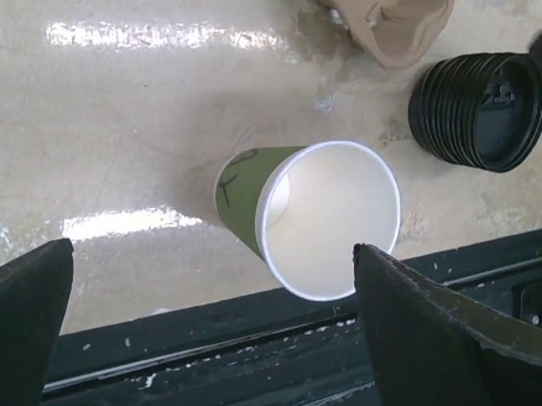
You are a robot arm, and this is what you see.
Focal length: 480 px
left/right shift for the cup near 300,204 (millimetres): right: 55
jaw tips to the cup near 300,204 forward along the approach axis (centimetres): 14
